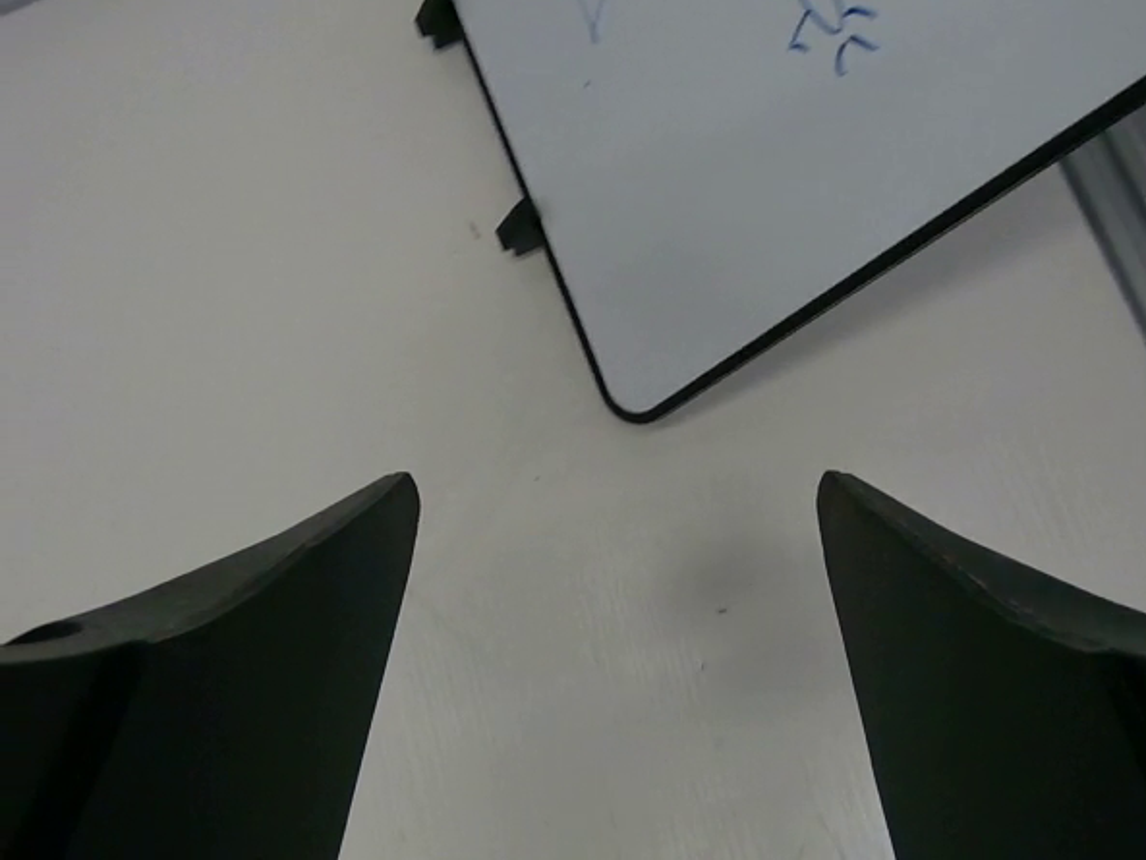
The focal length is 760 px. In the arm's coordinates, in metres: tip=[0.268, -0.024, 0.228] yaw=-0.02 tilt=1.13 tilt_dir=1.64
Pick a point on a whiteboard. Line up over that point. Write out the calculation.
Whiteboard: at (744, 116)
Spot straight below the gripper: (705, 548)
Gap right in the picture ≈ 0.029 m
Gap up in the picture ≈ 0.158 m
Picture right, in the arm's axes = (cos(yaw), sin(yaw)) = (cos(-0.02), sin(-0.02)) = (1.000, -0.020)
Picture up, in the arm's axes = (-sin(yaw), cos(yaw)) = (0.020, 1.000)
Move = gap right × picture right + gap up × picture up = 0.029 × (1.000, -0.020) + 0.158 × (0.020, 1.000) = (0.032, 0.157) m
New position = tip + move = (0.268, -0.024) + (0.032, 0.157) = (0.300, 0.133) m
Length of the move = √(0.032² + 0.157²) = 0.160 m
Lined up to begin with (within 0.02 m)? 0.160 ≥ 0.02, so no
